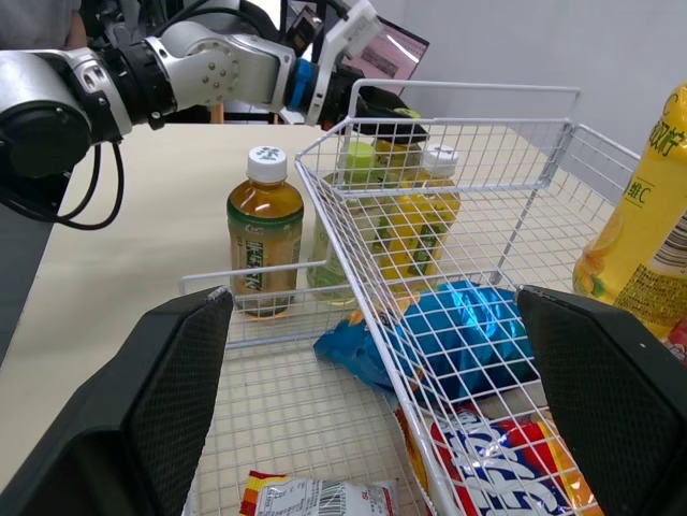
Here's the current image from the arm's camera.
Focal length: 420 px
### Which one is closer up, the spot at pixel 664,260 or the spot at pixel 298,314? Format: JSON
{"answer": "spot at pixel 664,260"}

### How far is the spot at pixel 342,253 from the spot at pixel 33,71? (in centimetres) Format: JSON
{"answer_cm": 25.5}

### Depth estimate for the spot at pixel 302,388, please. (in centimetres) Format: JSON
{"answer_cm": 32.8}

